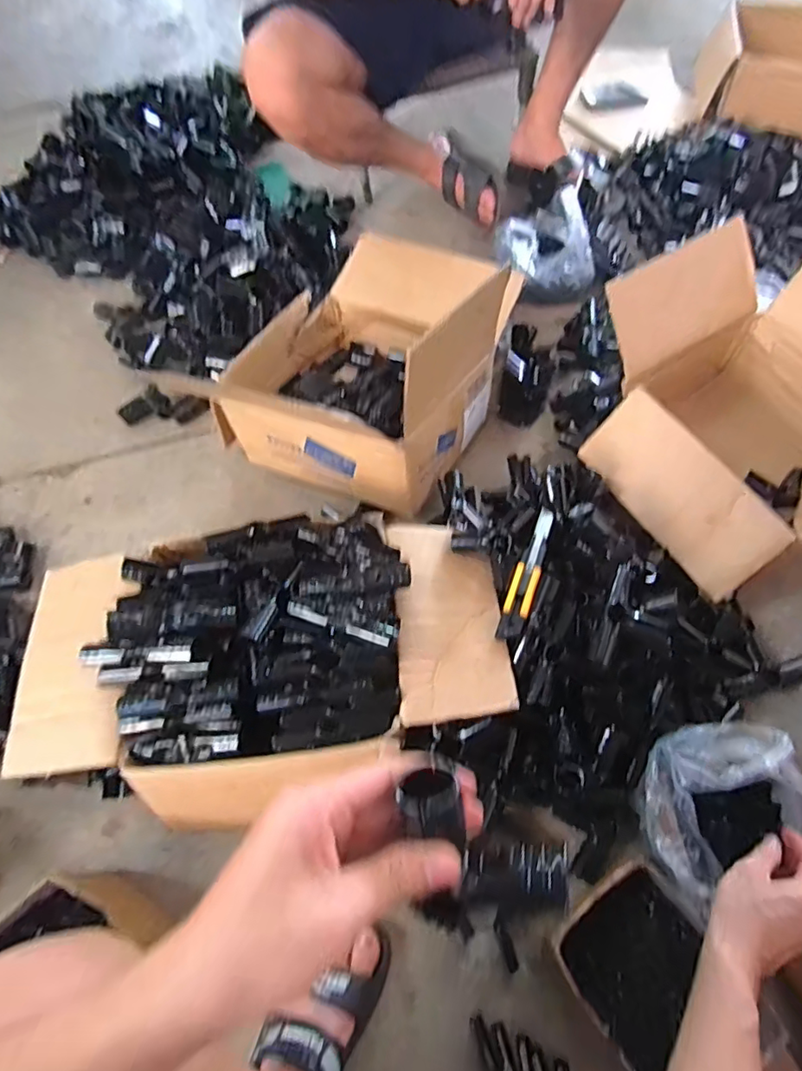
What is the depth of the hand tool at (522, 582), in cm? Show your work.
Edge pixels: (548, 509), (505, 640)
Physical span across the view: about 17.6 cm
Span in the image = sqrt((548 - 505)^2 + (640 - 509)^2) = 138 px
Focal length: about 570 px
Distance = focal length * physical span / span in the image = 570 * 17.6 / 138 = 72.7 cm
